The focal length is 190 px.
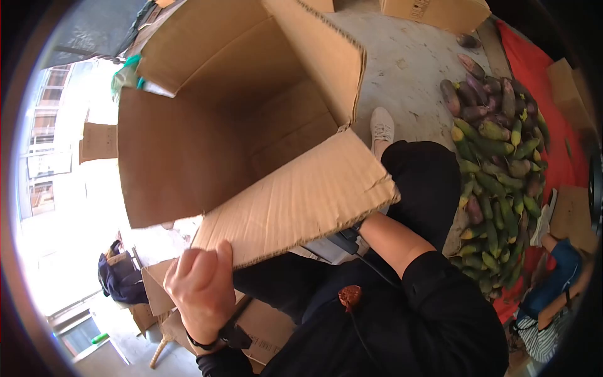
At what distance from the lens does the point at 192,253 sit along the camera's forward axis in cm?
15.2

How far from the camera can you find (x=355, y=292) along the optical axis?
0.255 m

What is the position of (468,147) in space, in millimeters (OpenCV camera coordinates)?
(644, -169, 585)

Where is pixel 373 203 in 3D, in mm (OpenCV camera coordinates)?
(47, 11, 140)

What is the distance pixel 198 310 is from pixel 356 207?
0.169 m

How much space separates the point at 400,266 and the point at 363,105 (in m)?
0.612

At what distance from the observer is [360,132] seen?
70.5cm

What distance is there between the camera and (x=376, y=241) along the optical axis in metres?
0.323

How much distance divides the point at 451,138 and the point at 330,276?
0.705 metres

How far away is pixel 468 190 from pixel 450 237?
0.743 feet

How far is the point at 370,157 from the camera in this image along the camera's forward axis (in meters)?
0.179

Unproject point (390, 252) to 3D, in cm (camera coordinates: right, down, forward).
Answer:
(13.7, 11.0, 30.2)

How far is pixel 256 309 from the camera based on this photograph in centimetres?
58.3

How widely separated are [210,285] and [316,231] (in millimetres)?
109

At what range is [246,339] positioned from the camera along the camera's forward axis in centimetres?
19.7

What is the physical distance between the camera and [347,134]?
0.806 feet

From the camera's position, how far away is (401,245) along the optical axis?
283 mm
